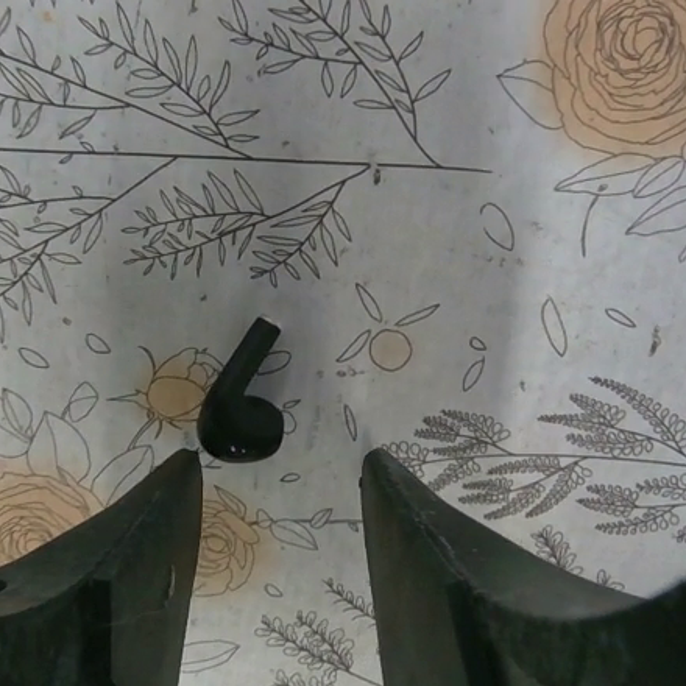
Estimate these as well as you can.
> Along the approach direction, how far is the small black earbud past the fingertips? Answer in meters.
0.007
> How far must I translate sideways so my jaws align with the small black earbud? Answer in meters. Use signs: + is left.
0.009
